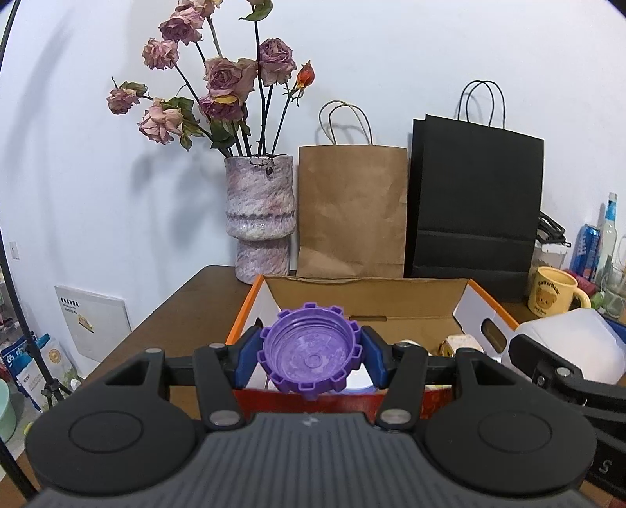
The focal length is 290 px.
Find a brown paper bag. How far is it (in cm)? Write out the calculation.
Position in the image: (351, 187)
Endpoints: (298, 189), (406, 190)
Size in pixels = √((406 − 298)² + (190 − 189)²) = 108 px
Real size ≈ 20.1 cm
Depth = focal length × real size / size in pixels = 290 × 20.1 / 108 = 54.0 cm
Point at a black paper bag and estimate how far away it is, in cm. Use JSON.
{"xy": [474, 179], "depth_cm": 42.5}
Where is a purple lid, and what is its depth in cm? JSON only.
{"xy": [309, 353], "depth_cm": 13.9}
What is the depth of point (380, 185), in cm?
49.5
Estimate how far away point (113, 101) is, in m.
0.381
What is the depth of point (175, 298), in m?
0.481
